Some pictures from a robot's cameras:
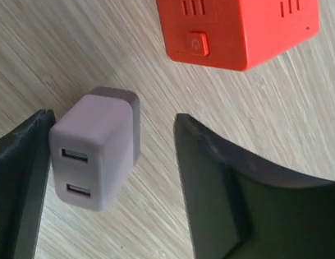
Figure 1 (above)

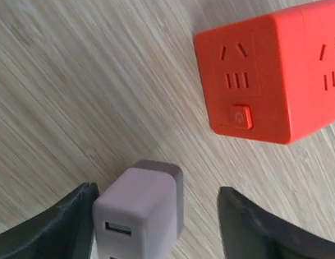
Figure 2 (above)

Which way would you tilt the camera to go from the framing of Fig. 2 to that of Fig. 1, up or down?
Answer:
down
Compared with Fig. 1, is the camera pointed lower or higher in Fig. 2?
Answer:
higher
